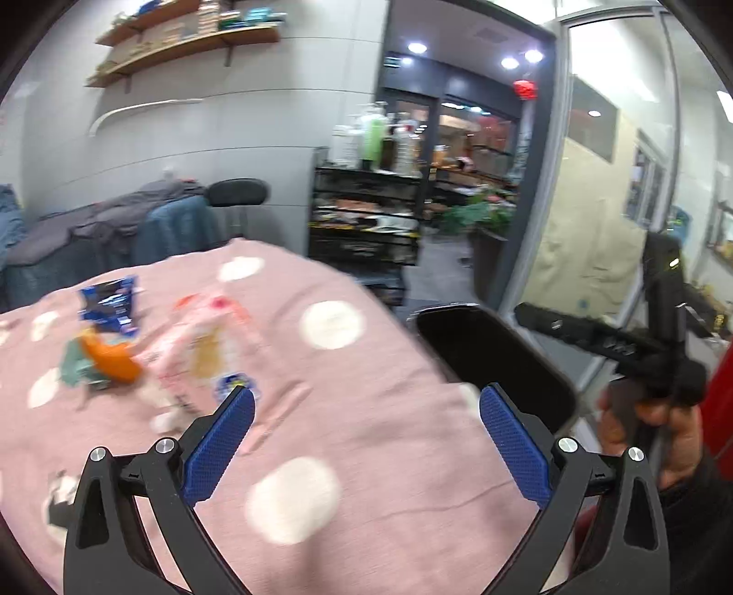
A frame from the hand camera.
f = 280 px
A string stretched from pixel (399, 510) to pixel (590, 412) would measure 1.352 m.
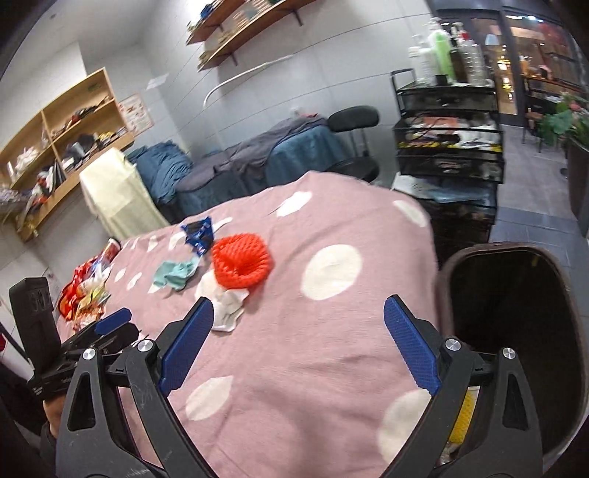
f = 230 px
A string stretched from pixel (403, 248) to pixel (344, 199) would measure 0.127 m.
